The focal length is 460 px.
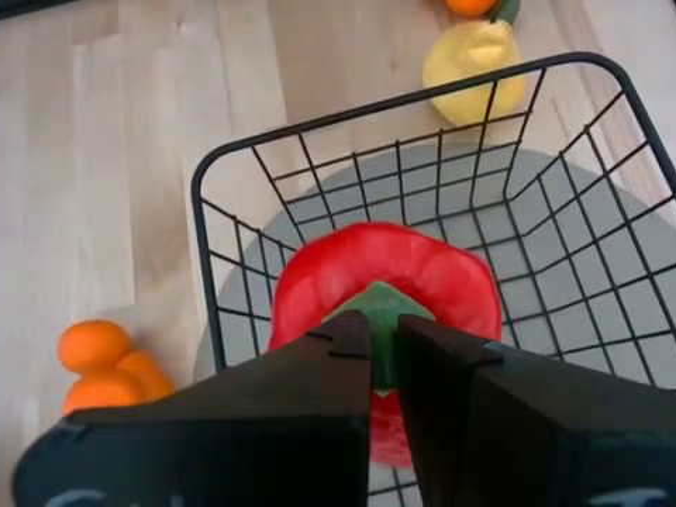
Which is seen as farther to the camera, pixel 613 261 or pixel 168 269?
pixel 168 269

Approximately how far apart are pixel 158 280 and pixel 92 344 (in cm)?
7.8

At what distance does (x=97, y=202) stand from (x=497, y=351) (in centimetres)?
39.7

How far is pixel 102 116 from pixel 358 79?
23.4cm

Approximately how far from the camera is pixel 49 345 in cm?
35.8

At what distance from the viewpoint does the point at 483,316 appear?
0.120m

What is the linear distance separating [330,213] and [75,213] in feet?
0.737

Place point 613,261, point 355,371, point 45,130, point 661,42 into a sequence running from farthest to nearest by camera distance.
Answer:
point 45,130, point 661,42, point 613,261, point 355,371

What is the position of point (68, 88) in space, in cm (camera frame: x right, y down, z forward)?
(-25.3, -15.5, 43.1)

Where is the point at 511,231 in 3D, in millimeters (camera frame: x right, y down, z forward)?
(126, -16, 328)

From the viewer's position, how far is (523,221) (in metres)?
0.329

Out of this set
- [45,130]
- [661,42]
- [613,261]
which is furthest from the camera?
[45,130]

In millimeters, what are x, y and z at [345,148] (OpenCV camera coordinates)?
(6, -85, 369)

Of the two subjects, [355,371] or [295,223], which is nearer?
[355,371]

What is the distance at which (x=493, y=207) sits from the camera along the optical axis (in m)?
0.336

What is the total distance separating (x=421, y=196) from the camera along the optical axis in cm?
34.6

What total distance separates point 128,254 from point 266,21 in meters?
0.242

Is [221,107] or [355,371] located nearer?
[355,371]

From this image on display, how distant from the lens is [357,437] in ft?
0.127

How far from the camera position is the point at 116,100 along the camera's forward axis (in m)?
0.419

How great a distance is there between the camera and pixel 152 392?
29.4 centimetres

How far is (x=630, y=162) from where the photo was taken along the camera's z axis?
33.2 centimetres

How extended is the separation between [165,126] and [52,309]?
178 millimetres
